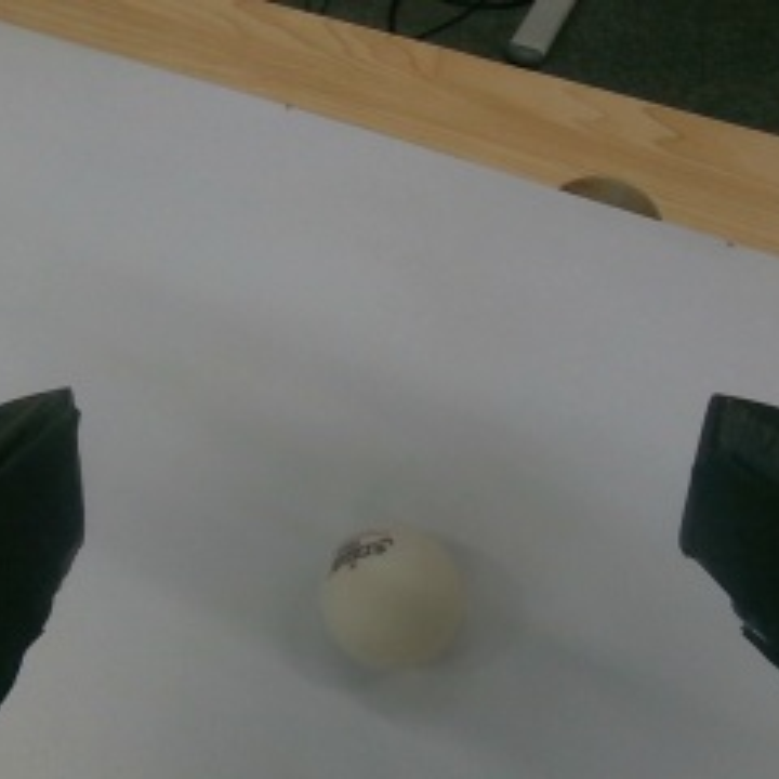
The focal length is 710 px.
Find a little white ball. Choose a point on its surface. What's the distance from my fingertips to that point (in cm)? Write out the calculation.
Where the fingertips would meet: at (366, 430), depth: about 11.2 cm
Little white ball: at (394, 595), depth: about 18.8 cm
Ahead = object depth - fingertip depth = 18.8 - 11.2 = 7.6 cm
Right of the fingertips: about 1.4 cm
Down from the fingertips: about 4.9 cm
Distance = sqrt(ahead^2 + right^2 + down^2) = sqrt(7.6^2 + 1.4^2 + 4.9^2) = 9.2 cm
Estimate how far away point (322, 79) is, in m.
0.373
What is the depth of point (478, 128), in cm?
35.2
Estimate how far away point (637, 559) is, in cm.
22.9
